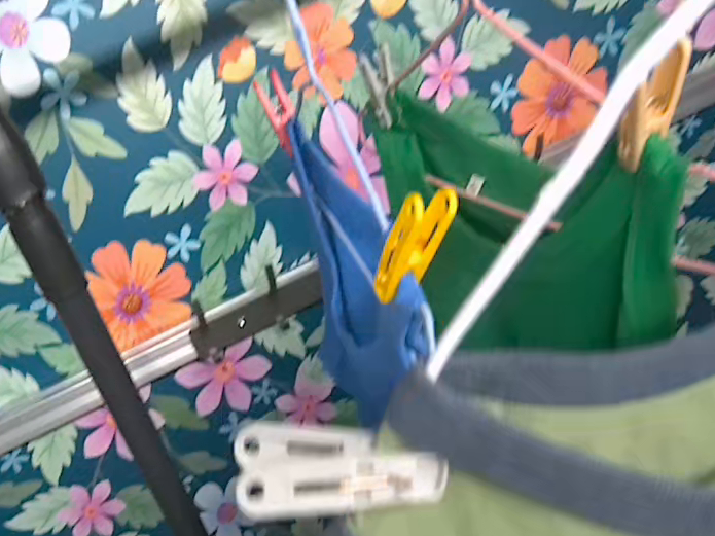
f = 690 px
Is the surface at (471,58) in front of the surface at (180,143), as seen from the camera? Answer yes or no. No
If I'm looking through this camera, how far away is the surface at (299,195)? Around 70.7 centimeters.
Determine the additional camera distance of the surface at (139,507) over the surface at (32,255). My estimate is 33.4 centimeters.
